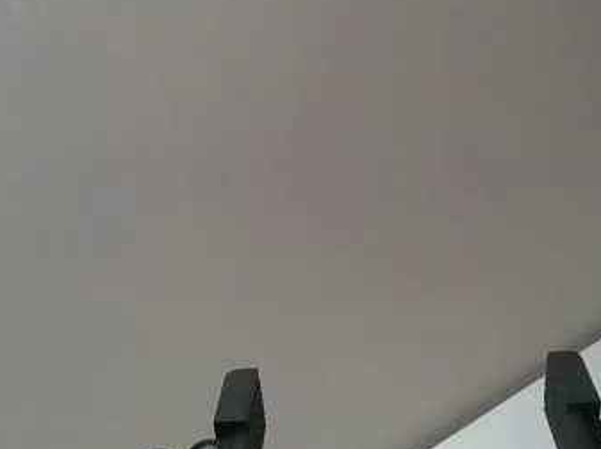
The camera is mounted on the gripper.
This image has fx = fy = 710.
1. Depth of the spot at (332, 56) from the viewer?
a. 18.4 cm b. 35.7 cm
b
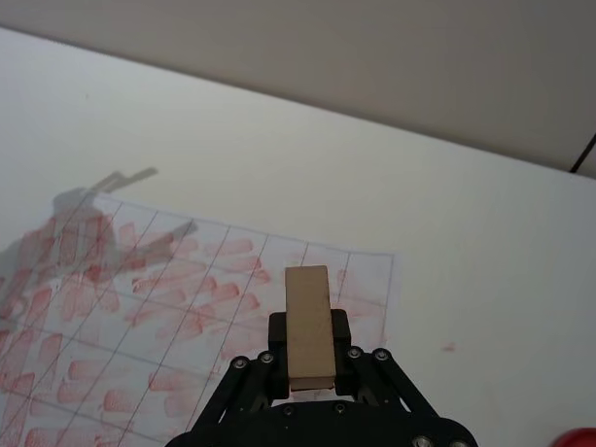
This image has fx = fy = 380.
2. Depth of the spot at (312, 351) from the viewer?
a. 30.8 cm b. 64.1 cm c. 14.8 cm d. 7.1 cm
c
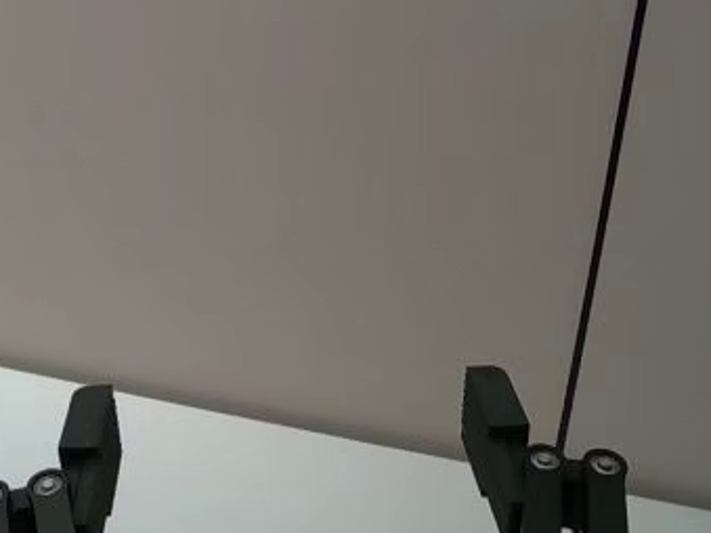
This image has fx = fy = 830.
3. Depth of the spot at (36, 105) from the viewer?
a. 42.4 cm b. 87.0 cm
a
